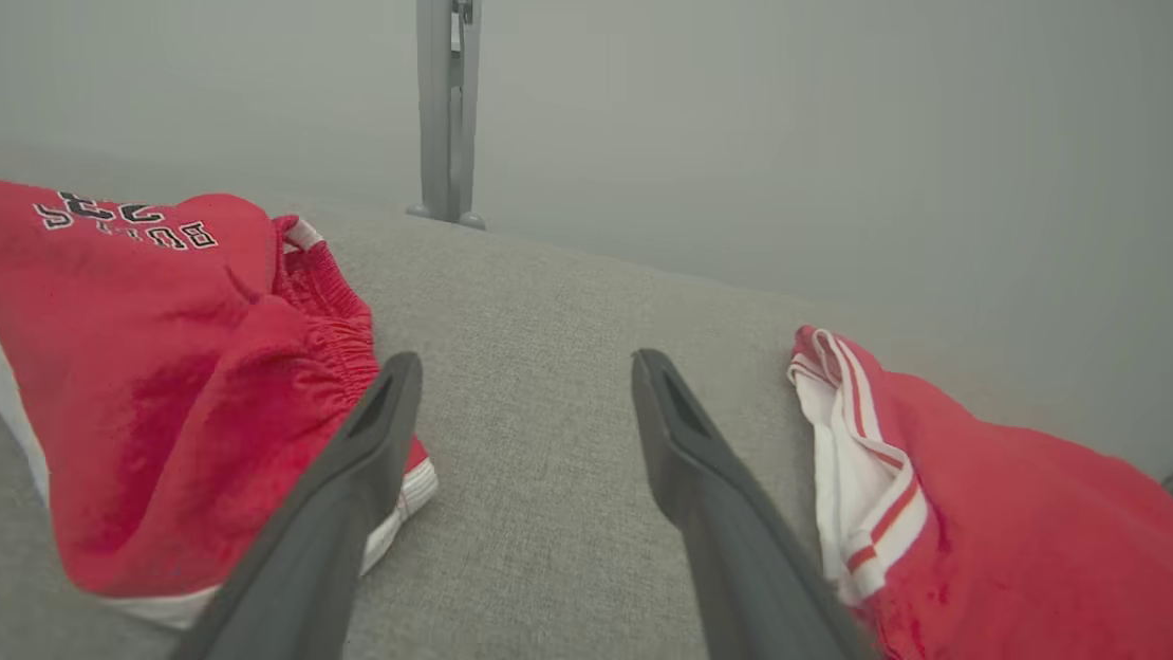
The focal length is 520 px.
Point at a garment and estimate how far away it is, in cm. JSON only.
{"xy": [150, 343], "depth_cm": 15.2}
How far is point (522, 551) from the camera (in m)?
0.18
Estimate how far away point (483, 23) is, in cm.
58.2
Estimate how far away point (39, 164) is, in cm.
43.7
